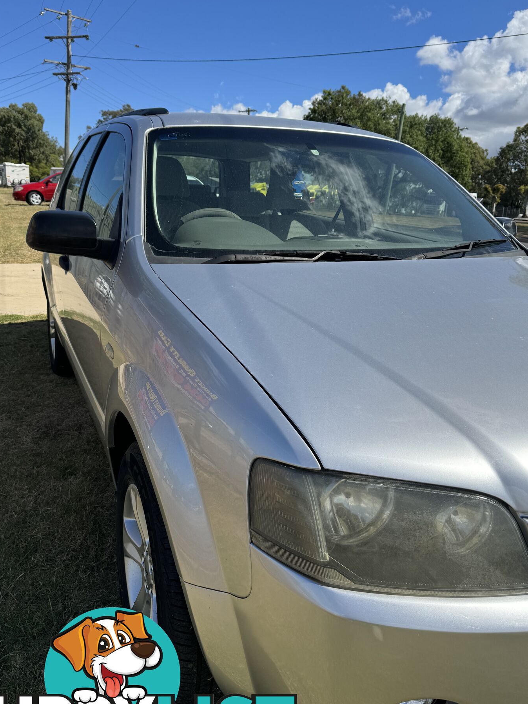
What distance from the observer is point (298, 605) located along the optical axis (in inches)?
47.8

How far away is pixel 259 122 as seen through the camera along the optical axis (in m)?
3.03

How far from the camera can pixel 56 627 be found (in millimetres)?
2263

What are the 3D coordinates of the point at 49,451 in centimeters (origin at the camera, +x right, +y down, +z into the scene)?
(-129, 60, 371)

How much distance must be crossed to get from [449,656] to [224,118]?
2498 mm

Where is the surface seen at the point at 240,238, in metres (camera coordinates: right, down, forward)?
(-0.09, -0.44, 2.37)

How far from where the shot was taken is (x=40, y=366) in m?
5.19

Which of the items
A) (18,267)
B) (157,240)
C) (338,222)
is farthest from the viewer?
(18,267)

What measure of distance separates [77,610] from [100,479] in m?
1.13

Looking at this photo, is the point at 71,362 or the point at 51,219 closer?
the point at 51,219

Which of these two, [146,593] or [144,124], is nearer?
[146,593]

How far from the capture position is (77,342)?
3184 mm

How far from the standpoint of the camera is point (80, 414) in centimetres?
428

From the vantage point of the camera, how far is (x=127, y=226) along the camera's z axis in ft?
7.52

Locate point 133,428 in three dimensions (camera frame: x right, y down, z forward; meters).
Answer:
(-0.39, 0.23, 1.84)

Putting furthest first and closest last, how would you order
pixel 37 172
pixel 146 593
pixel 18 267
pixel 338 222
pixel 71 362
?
pixel 37 172
pixel 18 267
pixel 71 362
pixel 338 222
pixel 146 593

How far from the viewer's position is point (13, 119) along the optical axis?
2872 inches

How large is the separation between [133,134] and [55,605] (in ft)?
6.45

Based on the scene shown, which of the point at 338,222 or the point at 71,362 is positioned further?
the point at 71,362

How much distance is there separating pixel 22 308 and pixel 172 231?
5628 mm

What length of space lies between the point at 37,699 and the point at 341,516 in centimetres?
135

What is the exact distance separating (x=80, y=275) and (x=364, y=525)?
85.2 inches

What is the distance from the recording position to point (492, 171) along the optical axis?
251 feet
